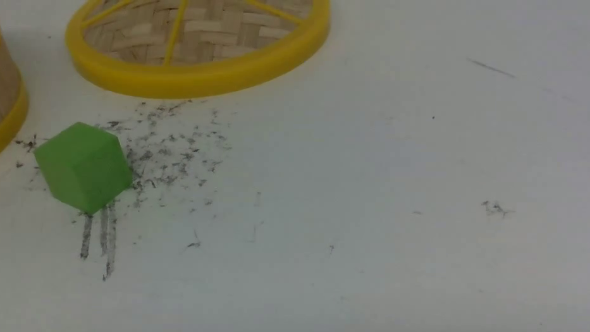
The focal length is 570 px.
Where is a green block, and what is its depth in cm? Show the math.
Location: (86, 171)
Endpoints: (62, 131), (108, 202)
Apparent span = √((108 − 62)² + (202 − 131)²) = 85 px
Physical span ≈ 4.7 cm
Distance from the camera = focal length × physical span ÷ apparent span = 570 × 4.7 ÷ 85 = 31.5 cm
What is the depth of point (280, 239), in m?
0.297
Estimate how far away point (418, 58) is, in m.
0.420
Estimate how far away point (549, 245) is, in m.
0.278
